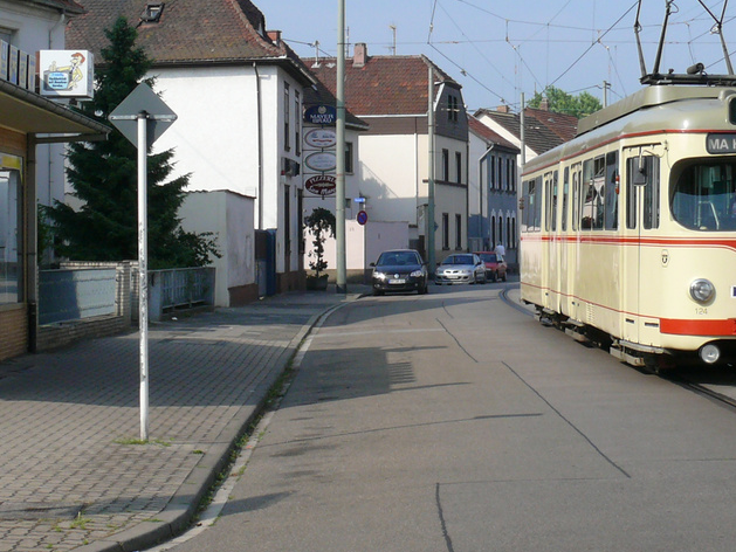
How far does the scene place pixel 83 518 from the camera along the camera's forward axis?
9363mm

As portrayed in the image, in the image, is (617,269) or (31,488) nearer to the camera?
(31,488)

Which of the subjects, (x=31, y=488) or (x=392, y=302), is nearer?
(x=31, y=488)

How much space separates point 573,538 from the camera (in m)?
8.34

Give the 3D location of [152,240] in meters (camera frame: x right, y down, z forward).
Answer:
(-4.76, -0.80, 33.21)

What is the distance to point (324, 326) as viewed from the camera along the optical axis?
3071 cm

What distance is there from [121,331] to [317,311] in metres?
9.78

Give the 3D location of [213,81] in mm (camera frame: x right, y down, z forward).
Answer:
(-5172, -6553, 49901)

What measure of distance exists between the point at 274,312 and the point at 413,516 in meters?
25.8

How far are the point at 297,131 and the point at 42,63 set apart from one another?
1951 cm

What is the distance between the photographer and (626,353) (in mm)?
18671

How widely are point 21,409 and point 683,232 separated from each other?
7181mm

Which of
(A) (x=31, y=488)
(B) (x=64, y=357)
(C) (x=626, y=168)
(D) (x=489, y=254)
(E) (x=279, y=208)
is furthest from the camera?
(D) (x=489, y=254)

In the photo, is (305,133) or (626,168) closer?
(626,168)

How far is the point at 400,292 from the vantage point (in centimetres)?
4947

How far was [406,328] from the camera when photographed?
2905 cm

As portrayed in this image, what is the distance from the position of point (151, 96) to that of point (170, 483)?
3.95 metres

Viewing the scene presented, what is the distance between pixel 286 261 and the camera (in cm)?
5123

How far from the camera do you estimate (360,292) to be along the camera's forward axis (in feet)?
162

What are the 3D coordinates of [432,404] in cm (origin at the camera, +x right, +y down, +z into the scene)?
(68, 134, 1552)

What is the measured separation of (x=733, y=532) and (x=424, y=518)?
1.93 m

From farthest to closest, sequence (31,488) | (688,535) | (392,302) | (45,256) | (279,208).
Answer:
(279,208) > (392,302) > (45,256) > (31,488) > (688,535)

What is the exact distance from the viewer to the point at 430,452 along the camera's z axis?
475 inches
